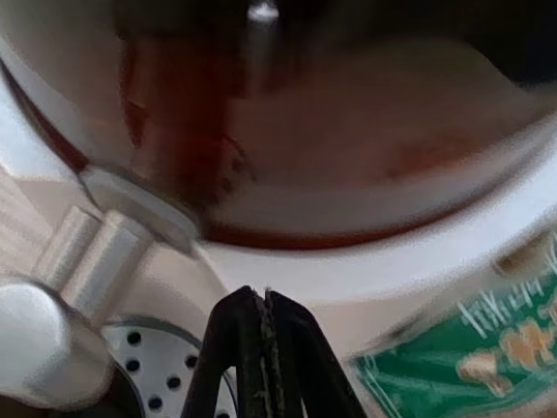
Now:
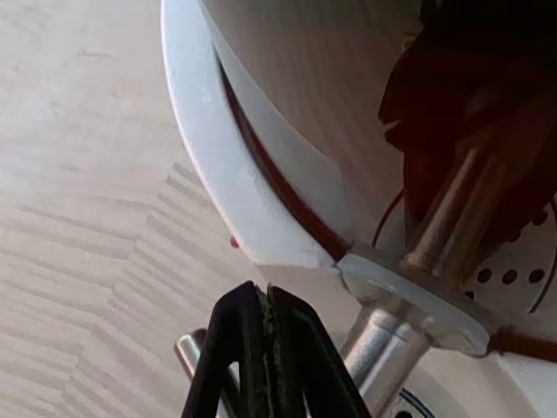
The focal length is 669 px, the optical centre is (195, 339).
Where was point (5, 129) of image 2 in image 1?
out of view
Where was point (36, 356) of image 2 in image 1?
out of view
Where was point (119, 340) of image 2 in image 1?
out of view
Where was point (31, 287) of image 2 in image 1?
out of view
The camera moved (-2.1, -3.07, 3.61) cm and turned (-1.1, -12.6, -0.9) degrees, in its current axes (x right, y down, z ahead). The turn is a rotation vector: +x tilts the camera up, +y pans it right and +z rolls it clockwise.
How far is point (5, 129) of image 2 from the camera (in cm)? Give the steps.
Match in image 1: out of view, so can't triangulate
Depth ≈ 44.7 cm
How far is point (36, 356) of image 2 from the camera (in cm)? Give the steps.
Match in image 1: out of view, so can't triangulate
Depth ≈ 41.7 cm
